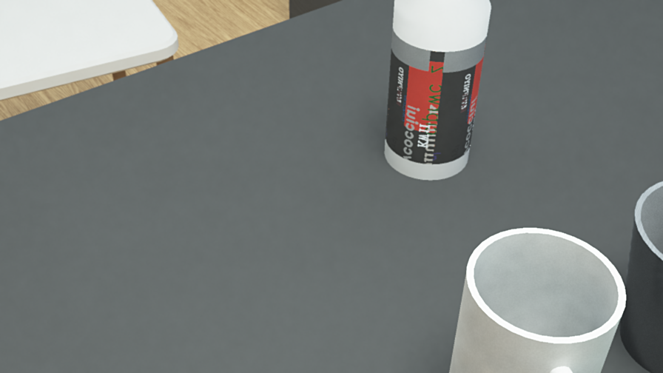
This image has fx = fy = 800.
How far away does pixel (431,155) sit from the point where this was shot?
58.5 centimetres
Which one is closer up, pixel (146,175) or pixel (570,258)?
Pixel (570,258)
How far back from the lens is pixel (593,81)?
70.8 centimetres
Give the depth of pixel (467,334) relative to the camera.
37.8 centimetres
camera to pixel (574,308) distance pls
41.2 centimetres
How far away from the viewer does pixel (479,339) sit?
36.8 centimetres
